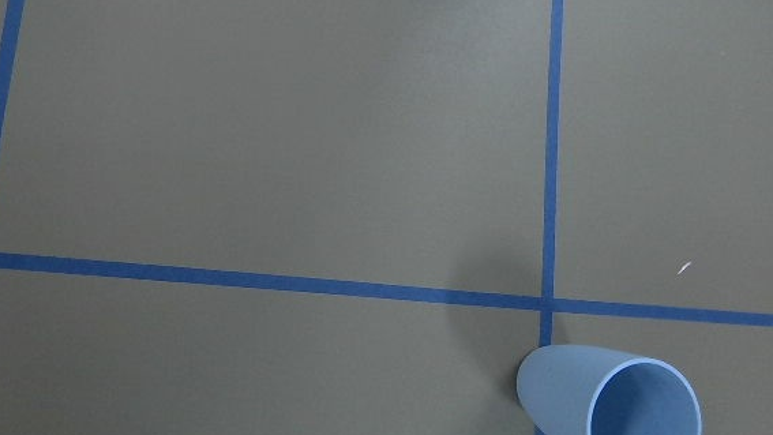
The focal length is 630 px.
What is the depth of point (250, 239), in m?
0.435
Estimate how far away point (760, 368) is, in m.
0.511
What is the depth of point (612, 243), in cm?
49.5
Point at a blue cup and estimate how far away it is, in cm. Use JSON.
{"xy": [611, 407], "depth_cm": 43.2}
